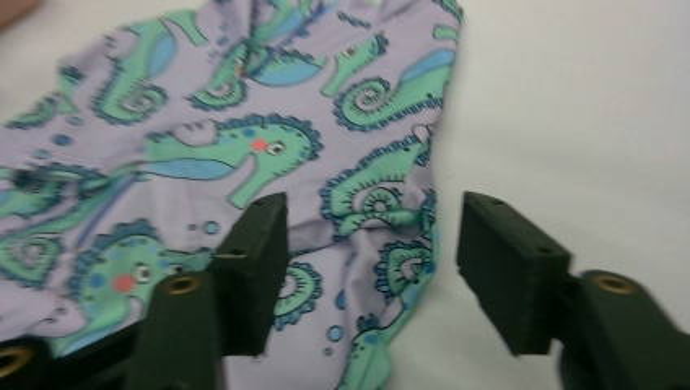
Question: Say how far the seahorse-print garment @ [246, 147] is from pixel [394, 112].
Answer: I get 8.1 centimetres.

Question: How far does pixel [56, 59] sit from pixel [575, 108]?
Answer: It's about 36.5 centimetres.

Question: Is pixel [56, 59] farther from the camera than the seahorse-print garment @ [246, 147]?
Answer: yes

Question: Which is closer to where the photo was taken from, pixel [80, 80] or pixel [394, 112]?
Answer: Pixel [394, 112], I think.

Question: Is the separation between pixel [536, 85] and the camera under 8 centimetres?
Answer: no

Question: So how far away from us is pixel [611, 47] in this picture?
Answer: Close to 20.0 centimetres.

